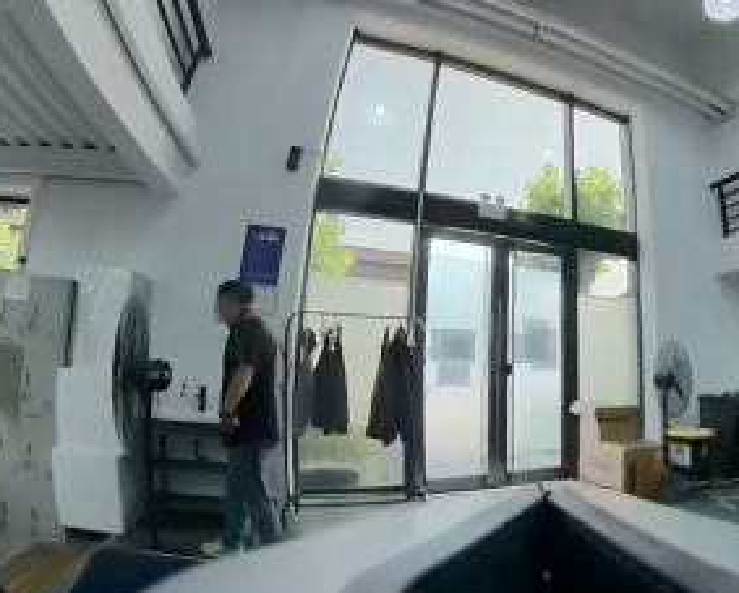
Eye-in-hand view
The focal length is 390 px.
(1) Which has the larger depth value, the spot at [468, 150] or the spot at [283, 304]?
Options: the spot at [468, 150] | the spot at [283, 304]
Solution: the spot at [468, 150]
(2) What depth would a depth sensor at the camera report for the spot at [609, 414]?
Options: 417 cm | 291 cm
Solution: 291 cm
(3) The spot at [283, 270] — depth?
Options: 315 cm | 520 cm
Solution: 315 cm
(4) Pick the nearer of the spot at [539, 6] and the spot at [202, 474].
Options: the spot at [539, 6] | the spot at [202, 474]
Solution: the spot at [202, 474]
(5) What's the camera's distance to the spot at [591, 118]?
Options: 808 cm | 395 cm
Solution: 395 cm
(6) distance the spot at [202, 474] and the spot at [283, 270]
Options: 38 cm | 19 cm | 154 cm | 76 cm
Solution: 154 cm
